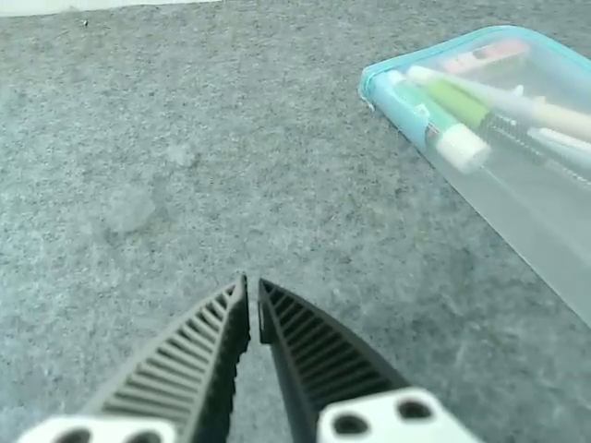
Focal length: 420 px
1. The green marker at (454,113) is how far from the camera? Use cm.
22.6 cm
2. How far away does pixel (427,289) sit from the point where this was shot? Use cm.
18.3 cm
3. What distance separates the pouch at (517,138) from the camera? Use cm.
21.9 cm
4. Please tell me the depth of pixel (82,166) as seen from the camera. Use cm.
24.1 cm
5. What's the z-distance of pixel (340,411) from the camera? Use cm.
7.4 cm
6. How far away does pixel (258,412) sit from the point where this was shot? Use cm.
16.4 cm
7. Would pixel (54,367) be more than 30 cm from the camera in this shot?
no
